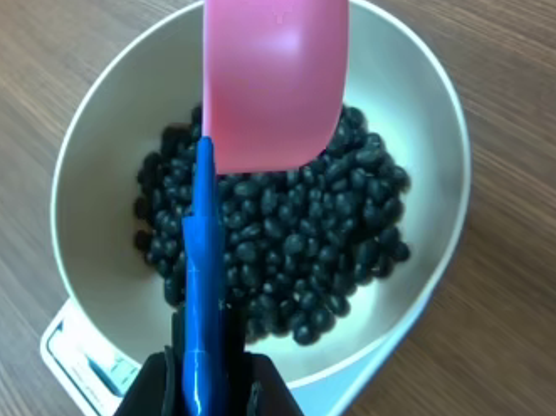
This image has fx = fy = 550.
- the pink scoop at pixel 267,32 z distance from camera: 13cm.
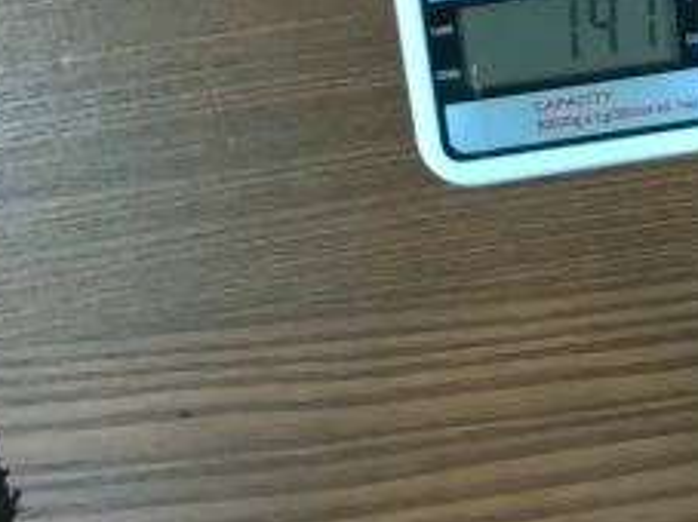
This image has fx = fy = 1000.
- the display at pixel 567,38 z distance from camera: 23cm.
